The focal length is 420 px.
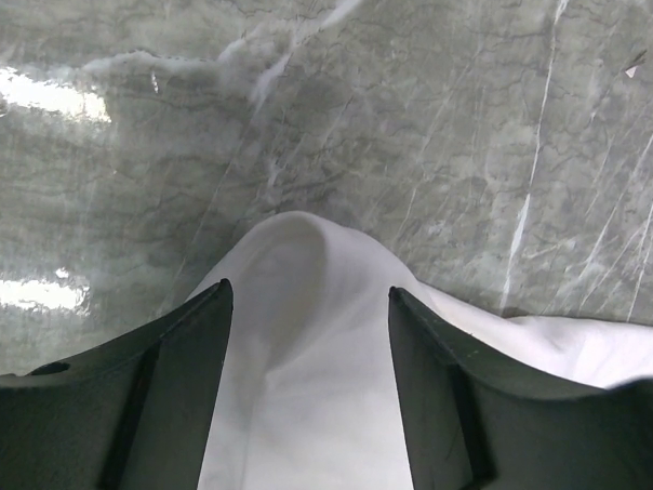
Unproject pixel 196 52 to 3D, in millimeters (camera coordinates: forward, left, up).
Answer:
(142, 44, 65)

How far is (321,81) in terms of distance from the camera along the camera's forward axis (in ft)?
0.523

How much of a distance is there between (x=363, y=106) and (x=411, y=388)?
109 mm

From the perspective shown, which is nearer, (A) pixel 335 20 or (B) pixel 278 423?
(A) pixel 335 20

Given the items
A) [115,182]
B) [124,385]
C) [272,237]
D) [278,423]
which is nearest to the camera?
[124,385]

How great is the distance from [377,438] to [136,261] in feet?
0.477

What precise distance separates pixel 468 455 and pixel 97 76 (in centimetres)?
14.6

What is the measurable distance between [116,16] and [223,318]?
0.332 feet

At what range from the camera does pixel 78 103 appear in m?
0.134

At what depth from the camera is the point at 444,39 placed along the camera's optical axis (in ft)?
0.566

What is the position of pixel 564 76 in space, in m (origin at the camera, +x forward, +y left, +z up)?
(0.199, -0.113, 0.080)

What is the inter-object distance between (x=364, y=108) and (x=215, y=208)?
2.77 inches

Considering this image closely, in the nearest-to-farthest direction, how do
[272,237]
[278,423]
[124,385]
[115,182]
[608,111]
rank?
[124,385] < [115,182] < [272,237] < [278,423] < [608,111]

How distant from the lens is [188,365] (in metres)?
0.105

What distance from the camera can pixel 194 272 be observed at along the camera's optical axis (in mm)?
162

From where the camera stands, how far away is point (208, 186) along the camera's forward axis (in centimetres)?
15.5

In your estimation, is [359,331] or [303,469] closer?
[359,331]

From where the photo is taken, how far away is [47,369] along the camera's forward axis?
0.076 m

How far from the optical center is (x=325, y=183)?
0.561 feet

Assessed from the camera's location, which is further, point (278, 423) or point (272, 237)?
point (278, 423)

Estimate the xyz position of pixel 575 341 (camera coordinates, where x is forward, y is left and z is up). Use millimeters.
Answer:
(248, -147, -57)

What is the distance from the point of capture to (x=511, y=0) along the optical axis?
0.585 feet

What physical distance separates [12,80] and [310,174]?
0.330ft
